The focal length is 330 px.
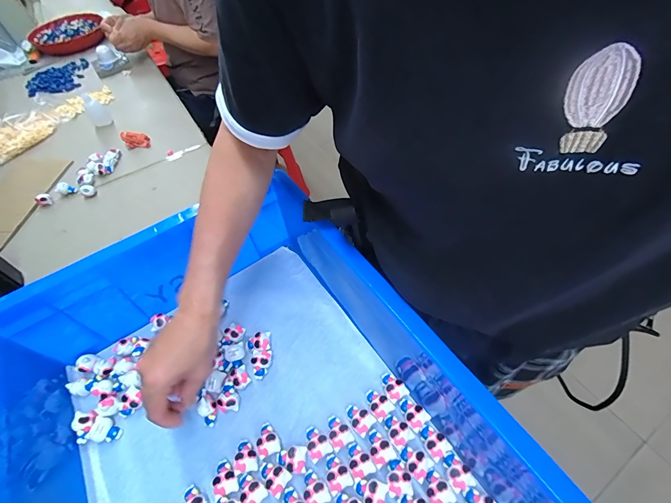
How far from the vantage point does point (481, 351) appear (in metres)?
0.379

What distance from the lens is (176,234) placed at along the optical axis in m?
0.421

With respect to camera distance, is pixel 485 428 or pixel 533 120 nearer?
pixel 533 120

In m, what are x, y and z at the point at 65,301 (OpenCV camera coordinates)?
(-0.321, 0.059, 0.396)

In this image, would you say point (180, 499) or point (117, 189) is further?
point (117, 189)

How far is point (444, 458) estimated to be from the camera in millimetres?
361

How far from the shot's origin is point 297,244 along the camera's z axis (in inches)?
21.64

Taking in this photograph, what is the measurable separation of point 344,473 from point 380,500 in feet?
0.139

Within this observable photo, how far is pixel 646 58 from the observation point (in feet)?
0.427

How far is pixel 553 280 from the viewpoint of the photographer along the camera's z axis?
0.725 ft

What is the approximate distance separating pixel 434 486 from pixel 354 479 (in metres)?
0.083

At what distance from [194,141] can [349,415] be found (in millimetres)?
674

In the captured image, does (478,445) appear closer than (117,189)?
Yes

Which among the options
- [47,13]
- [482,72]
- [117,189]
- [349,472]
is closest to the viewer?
[482,72]

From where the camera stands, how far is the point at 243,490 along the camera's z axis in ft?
1.143

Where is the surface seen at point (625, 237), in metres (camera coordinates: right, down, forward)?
(0.158, -0.008, 0.181)

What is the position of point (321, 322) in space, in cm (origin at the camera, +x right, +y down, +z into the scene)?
(-2.1, 10.1, 47.2)

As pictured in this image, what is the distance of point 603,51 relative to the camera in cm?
13.2

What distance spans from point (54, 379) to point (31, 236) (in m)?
0.330

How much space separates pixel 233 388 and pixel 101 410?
16.0 cm

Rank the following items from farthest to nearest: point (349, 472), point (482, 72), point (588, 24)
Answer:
point (349, 472), point (482, 72), point (588, 24)

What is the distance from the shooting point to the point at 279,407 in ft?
1.349

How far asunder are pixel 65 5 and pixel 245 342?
6.199 ft
